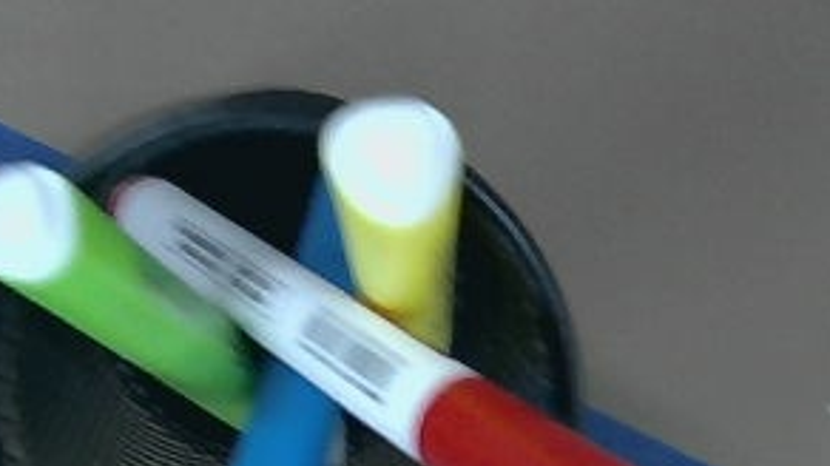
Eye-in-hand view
<question>The light green marker located at (35, 231) — depth? [metres] Digits only.</question>
<answer>0.168</answer>
<question>Do you know how wide the yellow marker located at (387, 146) is? [metres] Digits only.</question>
<answer>0.015</answer>
